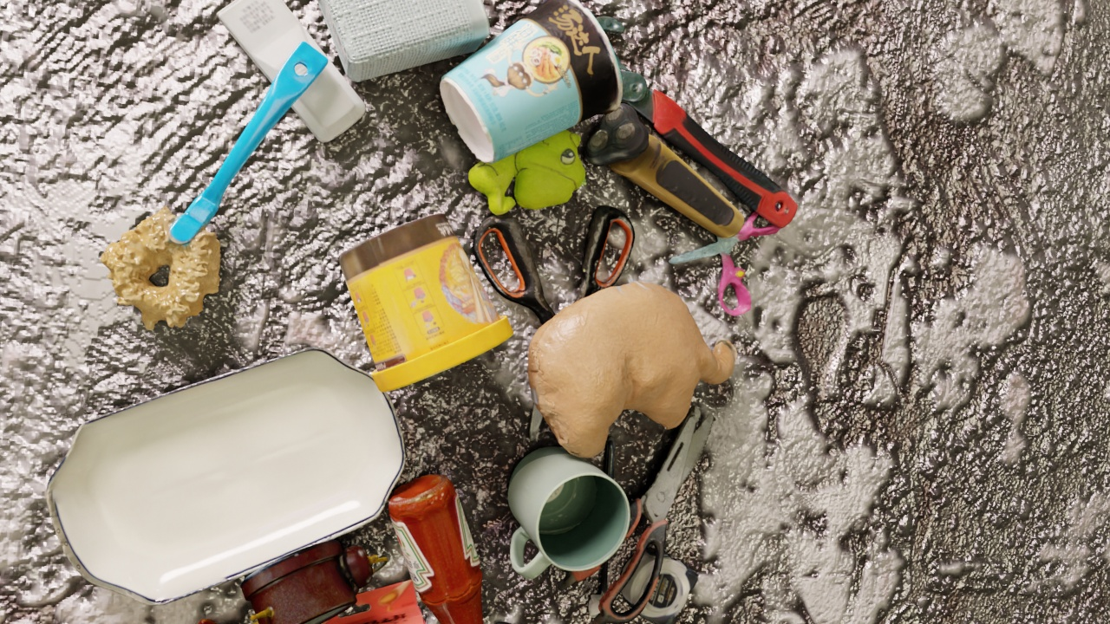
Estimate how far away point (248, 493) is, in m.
0.631
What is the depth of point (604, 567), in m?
0.758
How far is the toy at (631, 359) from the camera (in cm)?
71.7
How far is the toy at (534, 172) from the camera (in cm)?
70.2
